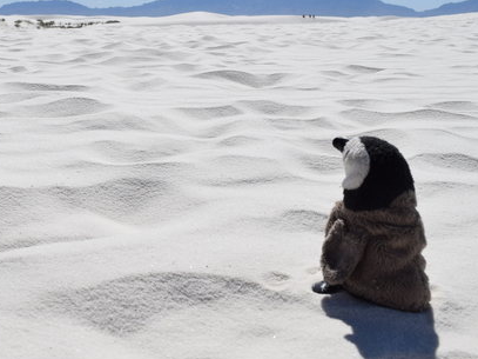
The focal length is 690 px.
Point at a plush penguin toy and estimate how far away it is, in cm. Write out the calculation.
Pixel: (375, 230)
Opposite edges: (367, 137), (382, 305)
Size in pixels = sqrt((382 - 367)^2 + (305 - 137)^2) = 169 px
Actual size: about 18.5 cm
Distance = focal length * actual size / size in pixels = 690 * 18.5 / 169 = 75.5 cm
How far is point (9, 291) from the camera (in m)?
0.78
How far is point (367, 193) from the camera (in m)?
0.76
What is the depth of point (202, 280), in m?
0.81
